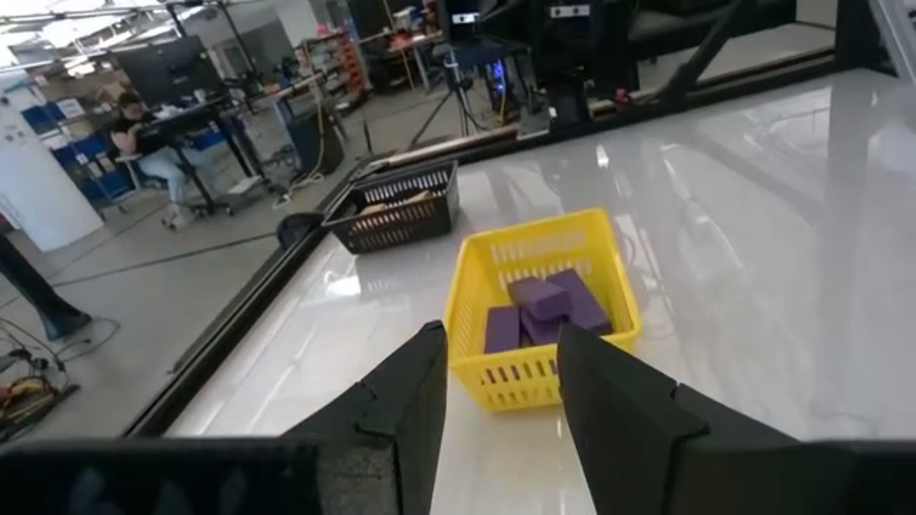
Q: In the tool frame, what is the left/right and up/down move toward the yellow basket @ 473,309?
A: left by 0.3 cm, down by 9.6 cm
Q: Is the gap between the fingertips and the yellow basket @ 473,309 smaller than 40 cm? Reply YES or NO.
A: YES
